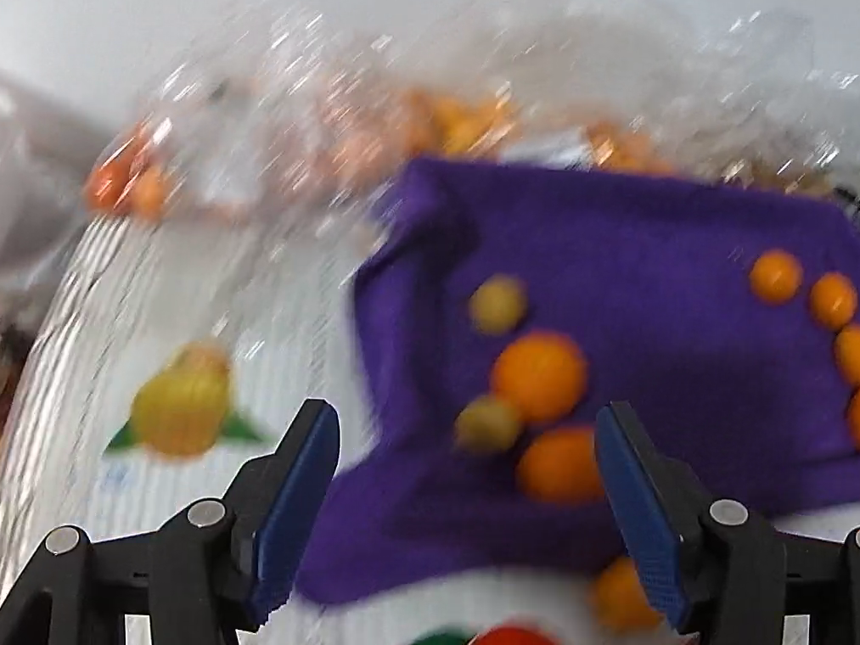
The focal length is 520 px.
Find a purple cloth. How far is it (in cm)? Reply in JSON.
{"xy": [628, 264], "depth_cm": 30.5}
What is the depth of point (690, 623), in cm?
6.0
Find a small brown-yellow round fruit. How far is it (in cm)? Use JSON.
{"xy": [501, 302], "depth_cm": 24.9}
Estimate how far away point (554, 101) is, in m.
0.326
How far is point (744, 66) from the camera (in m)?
0.320
